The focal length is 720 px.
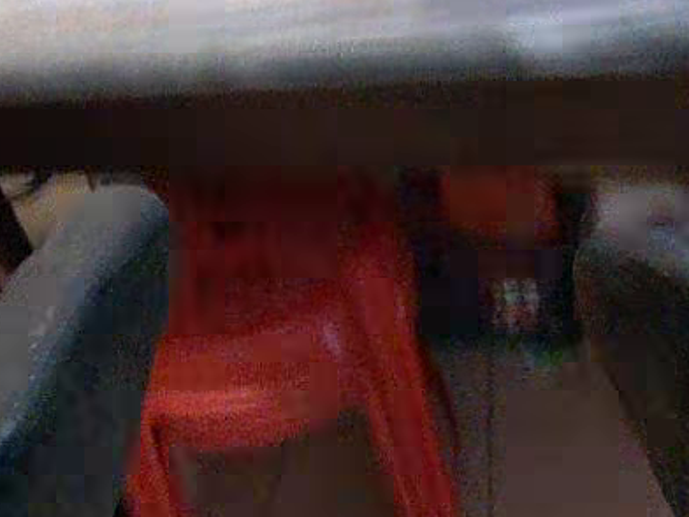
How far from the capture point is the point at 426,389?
69.4cm

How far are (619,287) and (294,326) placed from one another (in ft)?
1.614

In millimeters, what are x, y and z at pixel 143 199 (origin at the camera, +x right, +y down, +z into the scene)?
(-27, -8, 94)

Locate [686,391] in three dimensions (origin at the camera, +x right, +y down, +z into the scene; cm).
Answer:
(3.8, 1.5, 8.0)

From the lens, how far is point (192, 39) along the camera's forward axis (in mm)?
356

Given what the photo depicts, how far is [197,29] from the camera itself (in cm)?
36.5

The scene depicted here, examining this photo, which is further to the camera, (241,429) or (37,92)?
(241,429)

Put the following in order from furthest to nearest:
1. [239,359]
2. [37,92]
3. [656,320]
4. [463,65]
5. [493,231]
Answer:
1. [493,231]
2. [239,359]
3. [37,92]
4. [463,65]
5. [656,320]

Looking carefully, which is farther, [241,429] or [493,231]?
[493,231]

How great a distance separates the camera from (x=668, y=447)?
0.276ft

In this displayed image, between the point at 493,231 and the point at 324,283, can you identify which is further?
the point at 493,231

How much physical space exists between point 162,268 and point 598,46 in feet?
0.824

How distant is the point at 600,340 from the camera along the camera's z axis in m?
0.101

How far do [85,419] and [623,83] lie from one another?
278 mm

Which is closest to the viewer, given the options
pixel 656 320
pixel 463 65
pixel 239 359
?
pixel 656 320

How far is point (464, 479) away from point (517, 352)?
0.232 metres

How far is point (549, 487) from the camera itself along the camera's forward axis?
0.914 m

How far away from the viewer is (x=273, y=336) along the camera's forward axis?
57.5cm

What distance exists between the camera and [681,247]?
0.292 ft

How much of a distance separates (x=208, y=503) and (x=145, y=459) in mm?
313

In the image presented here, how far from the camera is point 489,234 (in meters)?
0.981

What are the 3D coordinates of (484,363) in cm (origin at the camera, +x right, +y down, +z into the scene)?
(20.7, 15.4, 107.7)

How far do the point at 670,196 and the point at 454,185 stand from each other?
26.3 centimetres
